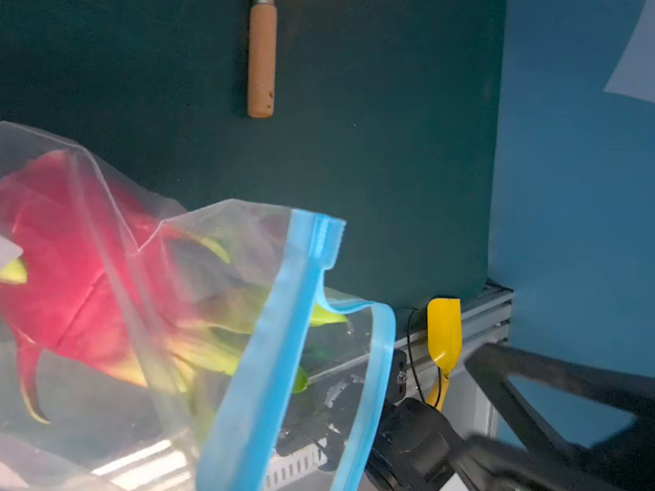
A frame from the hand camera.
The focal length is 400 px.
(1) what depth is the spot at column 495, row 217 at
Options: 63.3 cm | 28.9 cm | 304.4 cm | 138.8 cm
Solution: 63.3 cm
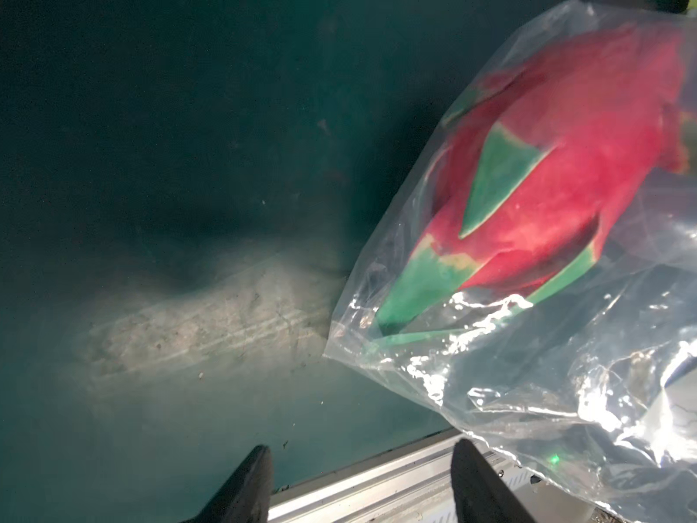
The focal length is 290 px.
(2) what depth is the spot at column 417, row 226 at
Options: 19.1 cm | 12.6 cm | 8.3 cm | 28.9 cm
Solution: 12.6 cm
